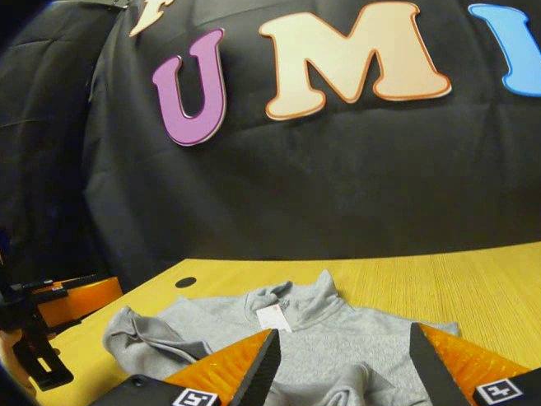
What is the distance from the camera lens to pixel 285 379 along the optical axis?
0.234 m

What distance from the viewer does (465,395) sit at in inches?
1.83

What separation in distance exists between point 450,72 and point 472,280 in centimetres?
45.5

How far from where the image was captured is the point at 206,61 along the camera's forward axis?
56.4 centimetres

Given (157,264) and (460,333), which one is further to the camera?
(157,264)

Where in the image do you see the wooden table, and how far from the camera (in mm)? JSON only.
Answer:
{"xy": [539, 308], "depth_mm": 177}

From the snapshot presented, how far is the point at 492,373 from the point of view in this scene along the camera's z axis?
5.2 centimetres

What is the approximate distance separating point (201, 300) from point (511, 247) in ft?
2.135

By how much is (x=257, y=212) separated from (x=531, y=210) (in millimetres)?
621

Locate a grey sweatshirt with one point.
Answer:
(342, 361)

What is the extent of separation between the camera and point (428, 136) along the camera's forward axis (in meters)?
0.418

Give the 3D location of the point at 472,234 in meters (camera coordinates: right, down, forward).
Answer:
(0.405, 0.070, 0.418)

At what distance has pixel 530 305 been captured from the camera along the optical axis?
19.3 centimetres

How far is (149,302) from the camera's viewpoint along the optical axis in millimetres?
529

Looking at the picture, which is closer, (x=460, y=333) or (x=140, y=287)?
(x=460, y=333)

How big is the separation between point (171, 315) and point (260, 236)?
0.969 ft

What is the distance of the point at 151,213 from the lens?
2.573 feet

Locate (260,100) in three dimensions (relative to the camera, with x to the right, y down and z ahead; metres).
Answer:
(-0.033, -0.251, 0.536)
